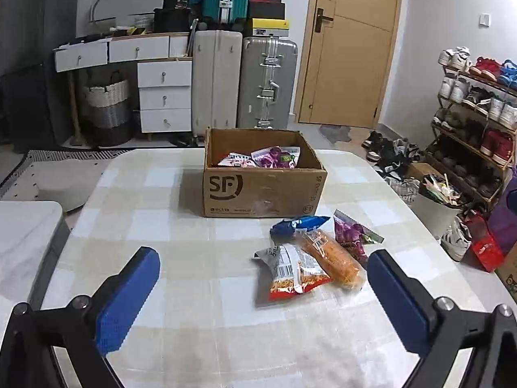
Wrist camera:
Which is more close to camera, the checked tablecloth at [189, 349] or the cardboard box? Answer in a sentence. The checked tablecloth is the nearer one.
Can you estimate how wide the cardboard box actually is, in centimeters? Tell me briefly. The cardboard box: about 22.6 cm.
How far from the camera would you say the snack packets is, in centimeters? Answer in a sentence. That's 35.7 cm.
